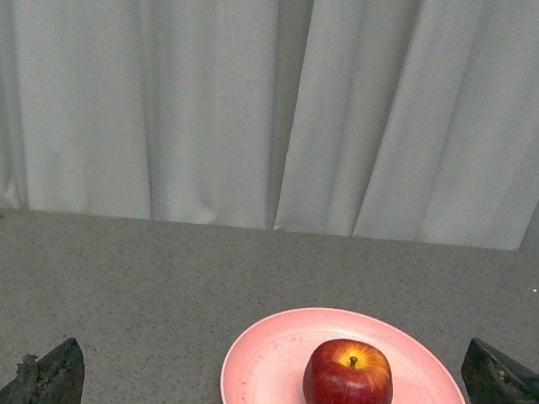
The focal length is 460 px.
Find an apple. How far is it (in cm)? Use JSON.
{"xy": [348, 385], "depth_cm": 37.2}
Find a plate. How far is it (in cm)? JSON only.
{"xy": [262, 401], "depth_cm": 43.5}
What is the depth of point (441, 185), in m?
0.684
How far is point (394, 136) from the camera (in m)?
0.628
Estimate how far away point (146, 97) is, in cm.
64.7
